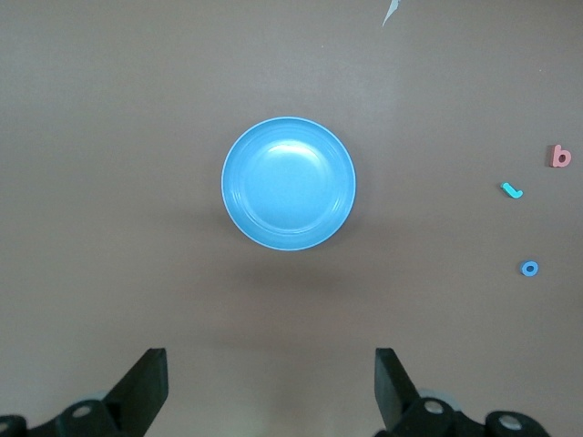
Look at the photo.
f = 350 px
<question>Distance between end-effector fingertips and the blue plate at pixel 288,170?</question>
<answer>That's about 0.393 meters.</answer>
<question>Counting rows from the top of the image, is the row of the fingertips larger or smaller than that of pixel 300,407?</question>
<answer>The row number is smaller for the fingertips.</answer>
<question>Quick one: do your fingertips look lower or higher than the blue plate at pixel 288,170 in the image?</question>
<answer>The fingertips are lower in the image.</answer>
